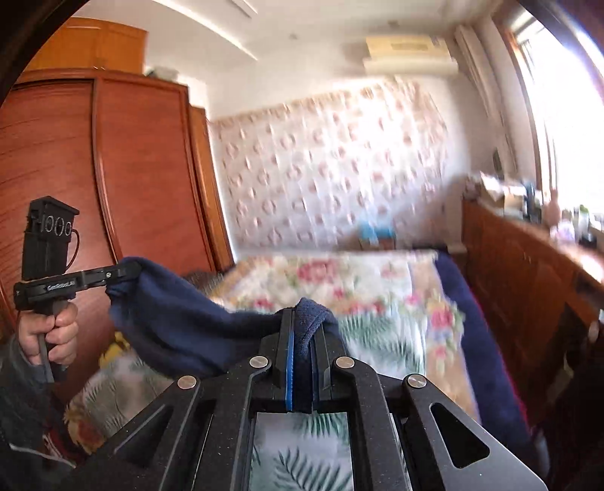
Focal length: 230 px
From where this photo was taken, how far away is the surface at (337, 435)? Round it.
Around 10 inches.
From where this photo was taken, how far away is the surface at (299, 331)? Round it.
Around 4 inches.
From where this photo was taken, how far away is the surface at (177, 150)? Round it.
Around 46 inches.
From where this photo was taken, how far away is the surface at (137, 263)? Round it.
Around 7 inches.
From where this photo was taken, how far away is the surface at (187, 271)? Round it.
Around 51 inches.
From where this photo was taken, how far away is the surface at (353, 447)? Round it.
Around 2 inches.
